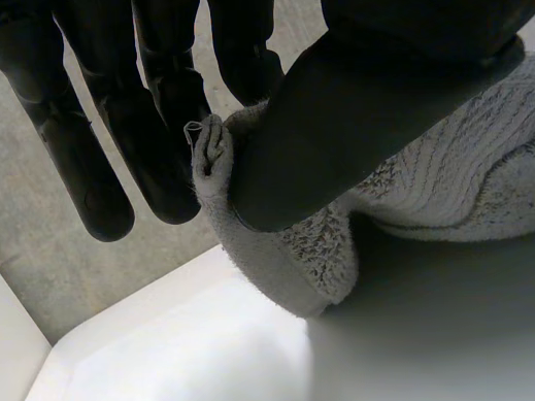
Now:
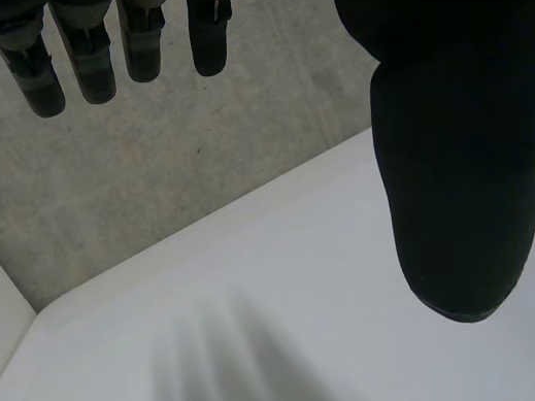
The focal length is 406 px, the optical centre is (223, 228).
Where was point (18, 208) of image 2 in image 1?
[33, 233]
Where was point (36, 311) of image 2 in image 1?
[51, 343]
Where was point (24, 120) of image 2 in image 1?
[41, 141]
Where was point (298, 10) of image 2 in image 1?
[319, 25]
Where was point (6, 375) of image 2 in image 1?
out of view
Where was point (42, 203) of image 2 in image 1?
[59, 227]
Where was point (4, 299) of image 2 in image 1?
[18, 330]
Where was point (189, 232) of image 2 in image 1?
[213, 254]
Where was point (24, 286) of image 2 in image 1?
[38, 315]
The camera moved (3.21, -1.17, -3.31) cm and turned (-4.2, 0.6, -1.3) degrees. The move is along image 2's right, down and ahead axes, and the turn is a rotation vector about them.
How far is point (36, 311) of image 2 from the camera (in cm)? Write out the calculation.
Same point in image 1: (51, 343)
Lens distortion: small
With the camera's turn undone = (51, 343) rotated by (4.2, -0.6, 1.3) degrees = (47, 308)
Parallax in x = 47 − 36 = 11 px
Pixels from centre = 47 − 223 = -176 px
Depth = (focal length × move right − pixels from centre × move ahead) ÷ parallax = (406 × 3.21 − (-176) × (-3.31)) ÷ 11 = (1303.26 − 582.56) ÷ 11 = 720.7 ÷ 11 = 65.5 cm
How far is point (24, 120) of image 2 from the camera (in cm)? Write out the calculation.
Same point in image 1: (41, 141)
Lens distortion: small
With the camera's turn undone = (41, 141) rotated by (4.2, -0.6, 1.3) degrees = (35, 105)
Parallax in y = 105 − 120 = -15 px
Pixels from centre = 105 − 228 = -123 px
Depth = (focal length × move down − pixels from centre × move ahead) ÷ parallax = (406 × (-1.17) − (-123) × (-3.31)) ÷ (-15) = (-475.02 − 407.13) ÷ (-15) = -882.15 ÷ (-15) = 58.8 cm
